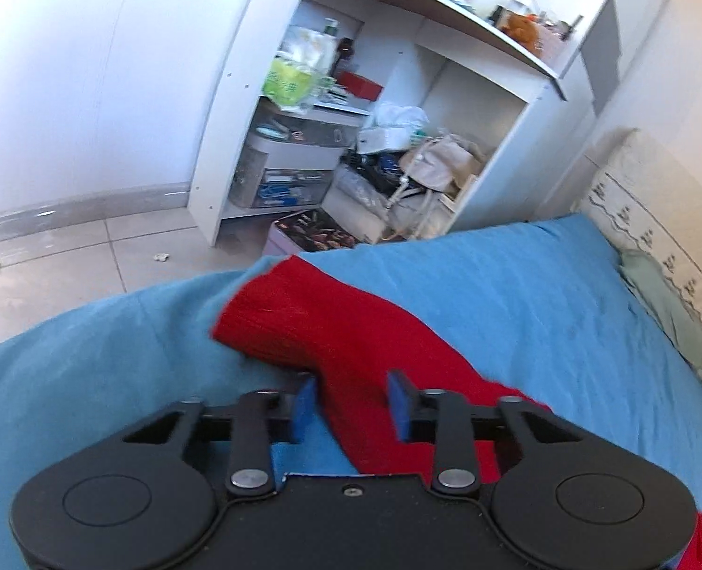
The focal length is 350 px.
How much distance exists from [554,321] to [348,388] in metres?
0.298

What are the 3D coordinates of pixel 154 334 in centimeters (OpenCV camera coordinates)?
(-9.7, 2.4, 15.0)

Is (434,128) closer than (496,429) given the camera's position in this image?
No

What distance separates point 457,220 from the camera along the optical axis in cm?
78.5

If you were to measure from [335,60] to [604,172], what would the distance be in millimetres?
1229

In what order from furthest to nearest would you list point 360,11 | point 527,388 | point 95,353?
point 360,11, point 527,388, point 95,353

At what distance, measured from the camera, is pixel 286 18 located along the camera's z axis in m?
0.504

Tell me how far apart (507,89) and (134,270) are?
89.8 centimetres

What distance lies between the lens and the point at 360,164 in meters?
0.836

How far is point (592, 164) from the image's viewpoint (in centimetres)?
126.5

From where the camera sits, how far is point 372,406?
14.9cm

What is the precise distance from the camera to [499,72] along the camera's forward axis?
59.1 centimetres

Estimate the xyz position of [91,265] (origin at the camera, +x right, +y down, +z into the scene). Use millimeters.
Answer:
(-589, -48, 625)

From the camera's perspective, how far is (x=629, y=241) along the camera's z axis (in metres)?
1.130

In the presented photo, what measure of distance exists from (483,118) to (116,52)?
872 millimetres

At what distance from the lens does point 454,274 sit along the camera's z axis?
0.988 feet

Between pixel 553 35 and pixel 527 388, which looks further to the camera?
pixel 553 35
